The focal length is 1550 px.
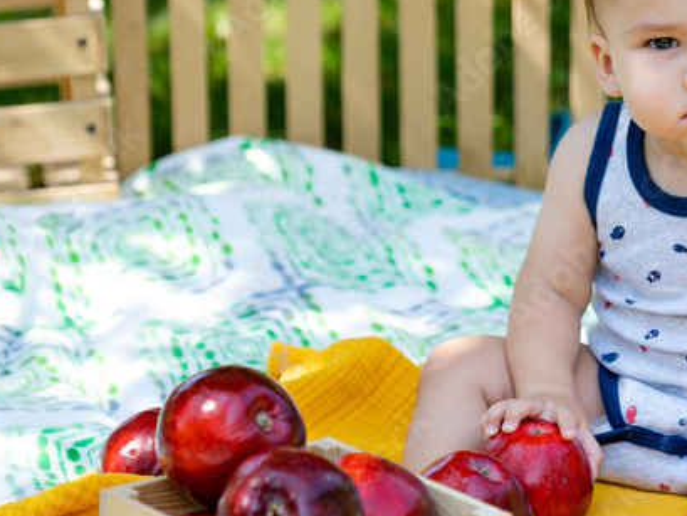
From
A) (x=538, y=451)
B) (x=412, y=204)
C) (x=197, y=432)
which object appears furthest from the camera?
(x=412, y=204)

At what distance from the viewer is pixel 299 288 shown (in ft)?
13.5

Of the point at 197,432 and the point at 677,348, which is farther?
the point at 677,348

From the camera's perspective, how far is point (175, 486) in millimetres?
2317

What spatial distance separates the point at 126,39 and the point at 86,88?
0.33 m

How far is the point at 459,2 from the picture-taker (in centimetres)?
524

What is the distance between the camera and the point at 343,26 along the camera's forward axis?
5.23m

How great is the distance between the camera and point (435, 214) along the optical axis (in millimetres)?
4804

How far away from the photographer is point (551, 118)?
17.7ft

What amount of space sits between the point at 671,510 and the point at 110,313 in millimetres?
1668

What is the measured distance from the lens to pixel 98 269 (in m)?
4.13

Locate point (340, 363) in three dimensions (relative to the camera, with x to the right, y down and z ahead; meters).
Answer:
(-0.01, 0.23, 3.38)

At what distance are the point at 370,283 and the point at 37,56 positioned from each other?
1328mm

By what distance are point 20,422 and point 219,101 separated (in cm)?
352

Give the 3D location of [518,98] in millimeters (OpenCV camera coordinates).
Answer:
(601, -548, 5318)

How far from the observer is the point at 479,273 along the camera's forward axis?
4.23 meters

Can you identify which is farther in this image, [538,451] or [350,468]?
[538,451]

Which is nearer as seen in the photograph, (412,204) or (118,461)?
(118,461)

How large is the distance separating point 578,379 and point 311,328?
1003 mm

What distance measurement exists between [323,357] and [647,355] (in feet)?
2.60

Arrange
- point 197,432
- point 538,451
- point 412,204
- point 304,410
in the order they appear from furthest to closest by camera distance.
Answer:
point 412,204
point 304,410
point 538,451
point 197,432

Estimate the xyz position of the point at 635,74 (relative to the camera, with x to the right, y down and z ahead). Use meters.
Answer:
(0.50, -0.31, 2.64)

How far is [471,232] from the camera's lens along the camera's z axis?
4.65 metres
